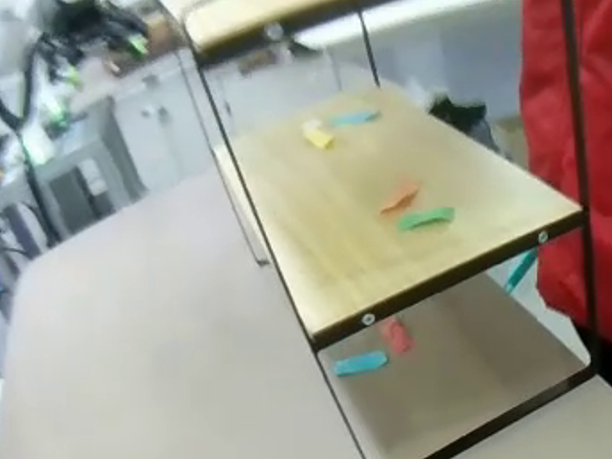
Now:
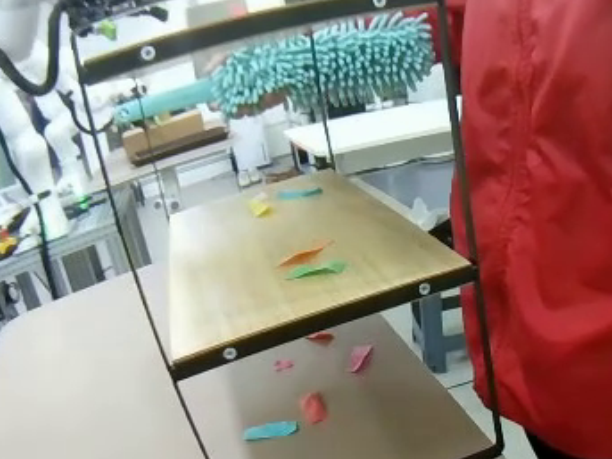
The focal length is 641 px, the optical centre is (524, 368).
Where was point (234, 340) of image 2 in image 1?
[372, 306]
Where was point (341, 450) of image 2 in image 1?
[440, 379]
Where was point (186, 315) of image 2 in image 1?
[305, 279]
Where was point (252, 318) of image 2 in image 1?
[381, 280]
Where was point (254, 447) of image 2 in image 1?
[349, 382]
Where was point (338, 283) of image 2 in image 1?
[455, 233]
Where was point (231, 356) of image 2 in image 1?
[369, 321]
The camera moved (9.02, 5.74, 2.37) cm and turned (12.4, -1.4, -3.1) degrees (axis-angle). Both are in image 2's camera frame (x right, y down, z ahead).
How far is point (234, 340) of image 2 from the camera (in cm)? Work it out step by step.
Match in image 1: (372, 306)
Lens distortion: too large to triangulate
Depth by eye ~ 35.6 cm
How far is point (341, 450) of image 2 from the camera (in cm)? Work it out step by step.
Match in image 1: (440, 379)
Lens distortion: too large to triangulate
Depth by eye ~ 52.4 cm
